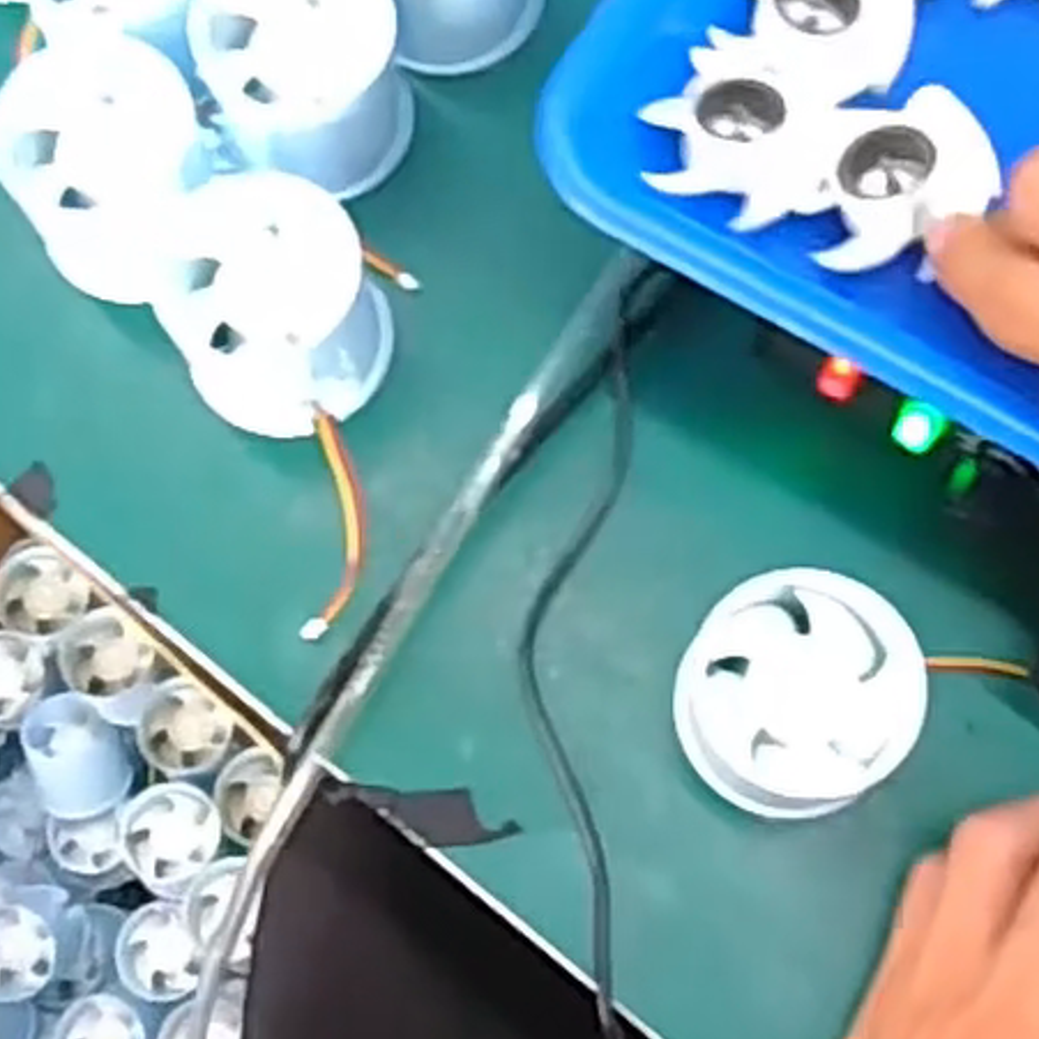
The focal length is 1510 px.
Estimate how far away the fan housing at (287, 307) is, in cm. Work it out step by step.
Edge pixels: (274, 171), (274, 441)
Actual size: about 7.1 cm
Apparent size = 441 - 171 = 270 px
Distance from the camera = focal length * actual size / apparent size = 1510 * 7.1 / 270 = 39.7 cm
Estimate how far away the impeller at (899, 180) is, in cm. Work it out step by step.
Edge pixels: (916, 89), (914, 257)
Actual size: about 3.8 cm
Apparent size = sqrt((916 - 914)^2 + (257 - 89)^2) = 168 px
Distance from the camera = focal length * actual size / apparent size = 1510 * 3.8 / 168 = 34.2 cm
